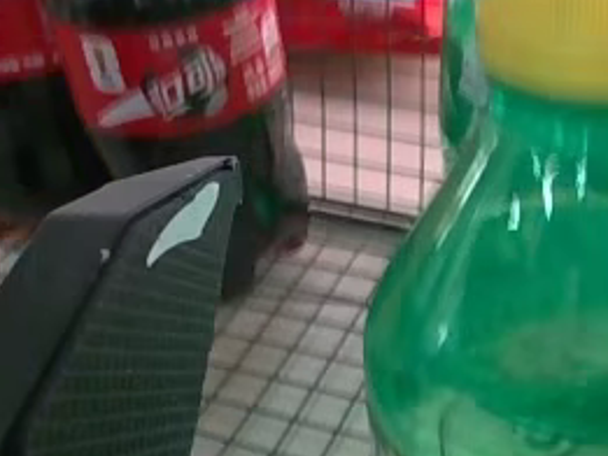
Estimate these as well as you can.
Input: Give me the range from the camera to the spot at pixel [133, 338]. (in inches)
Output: 3.0 inches
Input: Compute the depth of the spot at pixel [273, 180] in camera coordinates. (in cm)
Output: 28.8 centimeters
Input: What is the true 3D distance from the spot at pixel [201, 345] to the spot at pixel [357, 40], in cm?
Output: 37.4 centimeters
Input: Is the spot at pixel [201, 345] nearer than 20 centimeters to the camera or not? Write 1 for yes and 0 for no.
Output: 1
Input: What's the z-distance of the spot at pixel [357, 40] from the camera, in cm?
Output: 45.0 centimeters
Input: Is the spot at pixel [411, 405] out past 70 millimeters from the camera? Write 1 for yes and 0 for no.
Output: 1
